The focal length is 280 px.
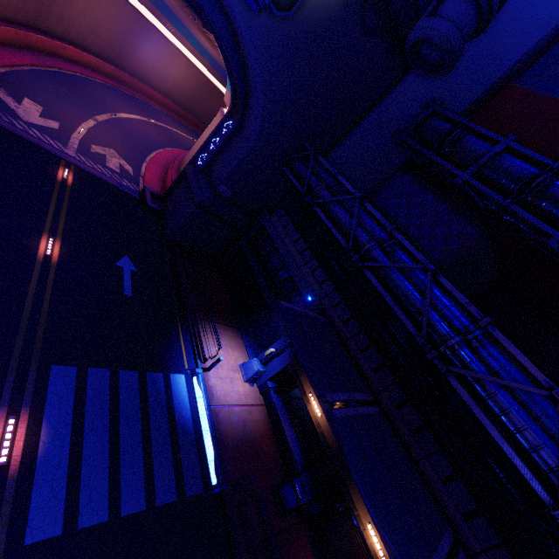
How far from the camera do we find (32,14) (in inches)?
857

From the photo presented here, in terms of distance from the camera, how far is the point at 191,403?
11930 mm

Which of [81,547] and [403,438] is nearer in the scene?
[81,547]

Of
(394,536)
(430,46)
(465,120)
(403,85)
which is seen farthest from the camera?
(403,85)

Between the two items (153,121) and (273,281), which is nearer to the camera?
(273,281)

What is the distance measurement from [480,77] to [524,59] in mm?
2347

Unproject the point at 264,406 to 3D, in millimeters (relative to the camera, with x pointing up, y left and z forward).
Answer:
(-6742, 811, 14828)

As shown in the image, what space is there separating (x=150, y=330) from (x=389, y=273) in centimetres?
1089

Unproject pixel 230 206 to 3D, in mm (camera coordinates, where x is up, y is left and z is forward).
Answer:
(4933, 3338, 18906)

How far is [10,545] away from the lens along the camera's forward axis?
6.17 meters

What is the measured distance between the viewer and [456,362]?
360 inches

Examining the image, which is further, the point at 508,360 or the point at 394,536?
the point at 508,360

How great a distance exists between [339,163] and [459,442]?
52.8 feet

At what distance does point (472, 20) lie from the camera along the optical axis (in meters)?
12.3

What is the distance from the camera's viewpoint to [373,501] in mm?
6855

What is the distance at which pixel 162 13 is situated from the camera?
32.3 meters

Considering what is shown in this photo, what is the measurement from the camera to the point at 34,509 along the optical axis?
677 cm

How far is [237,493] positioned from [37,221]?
14.1 m

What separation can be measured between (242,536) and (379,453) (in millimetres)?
5744

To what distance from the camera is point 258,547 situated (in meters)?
9.30

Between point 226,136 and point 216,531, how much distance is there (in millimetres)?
19948

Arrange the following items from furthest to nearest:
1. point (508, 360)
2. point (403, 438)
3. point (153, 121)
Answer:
1. point (153, 121)
2. point (403, 438)
3. point (508, 360)

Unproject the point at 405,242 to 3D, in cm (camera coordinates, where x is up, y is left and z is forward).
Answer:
(152, -516, 1143)
